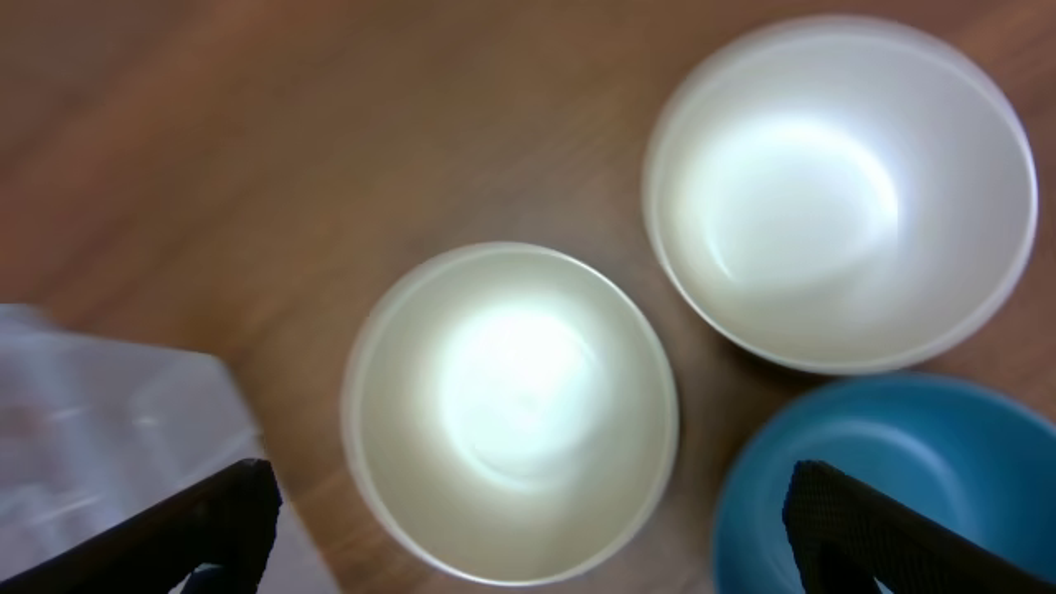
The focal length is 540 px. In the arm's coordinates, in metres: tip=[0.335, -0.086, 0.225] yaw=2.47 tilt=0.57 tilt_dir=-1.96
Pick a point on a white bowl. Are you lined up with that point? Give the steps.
White bowl: at (842, 187)
Going straight down, the gripper lands at: (593, 399)
Error right in the picture ≈ 0.144 m
Error up in the picture ≈ 0.124 m
Picture right, in the arm's axes = (cos(yaw), sin(yaw)) = (cos(2.47), sin(2.47)) = (-0.783, 0.622)
Picture up, in the arm's axes = (-sin(yaw), cos(yaw)) = (-0.622, -0.783)
Move = error right × picture right + error up × picture up = 0.144 × (-0.783, 0.622) + 0.124 × (-0.622, -0.783) = (-0.190, -0.008) m
Target = tip + move = (0.335, -0.086) + (-0.190, -0.008) = (0.145, -0.094) m
Length of the move = √((-0.190)² + (-0.008)²) = 0.190 m
Lined up (within 0.02 m)? 0.190 ≥ 0.02, so no
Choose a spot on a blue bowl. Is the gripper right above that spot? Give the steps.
Blue bowl: at (918, 431)
Going straight down, the gripper lands at: (593, 399)
Error right in the picture ≈ 0.172 m
Error up in the picture ≈ -0.013 m
Picture right, in the arm's axes = (cos(yaw), sin(yaw)) = (cos(2.47), sin(2.47)) = (-0.783, 0.622)
Picture up, in the arm's axes = (-sin(yaw), cos(yaw)) = (-0.622, -0.783)
Move = error right × picture right + error up × picture up = 0.172 × (-0.783, 0.622) + (-0.013) × (-0.622, -0.783) = (-0.127, 0.117) m
Target = tip + move = (0.335, -0.086) + (-0.127, 0.117) = (0.208, 0.031) m
Length of the move = √((-0.127)² + 0.117²) = 0.173 m
Lined up (within 0.02 m)? 0.173 ≥ 0.02, so no
